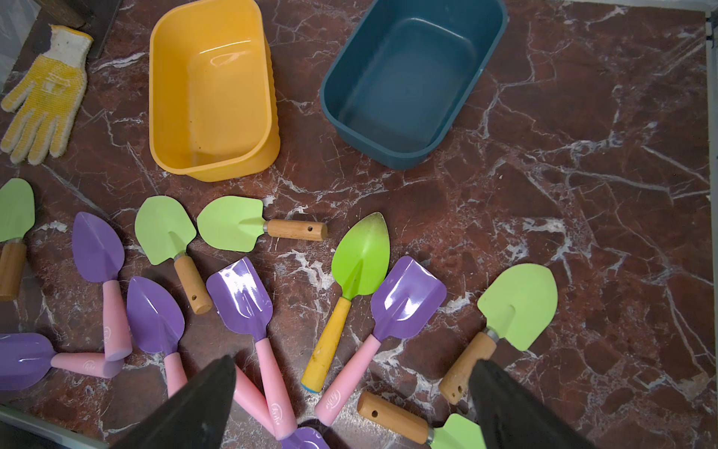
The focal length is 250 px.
- Out of the purple shovel at pixel [410, 295] and the green shovel at pixel [517, 303], which is farther from where the gripper's fingertips are?
= green shovel
- Of the yellow handle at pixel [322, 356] and the dark teal tub at pixel [407, 67], which one is closer to the gripper's fingertips?
= yellow handle
